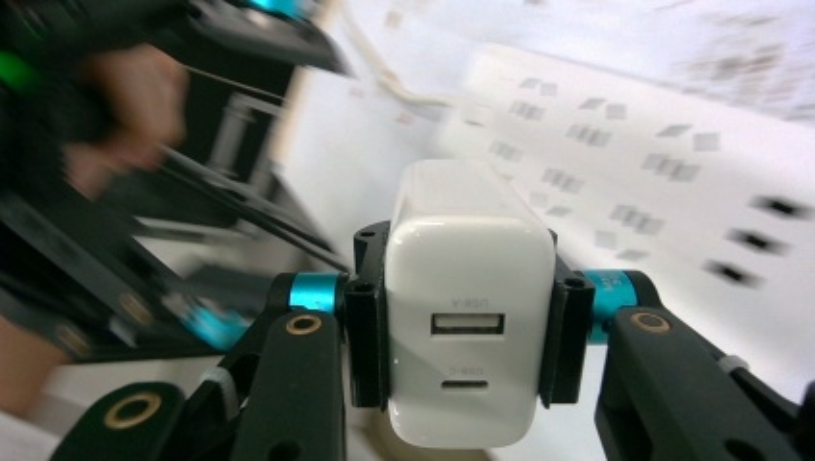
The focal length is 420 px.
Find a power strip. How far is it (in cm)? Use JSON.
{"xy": [664, 177], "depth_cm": 17.4}
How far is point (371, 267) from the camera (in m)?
0.085
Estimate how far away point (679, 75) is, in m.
0.201
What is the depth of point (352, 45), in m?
0.453
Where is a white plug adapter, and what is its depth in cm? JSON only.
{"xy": [471, 244], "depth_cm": 7.4}
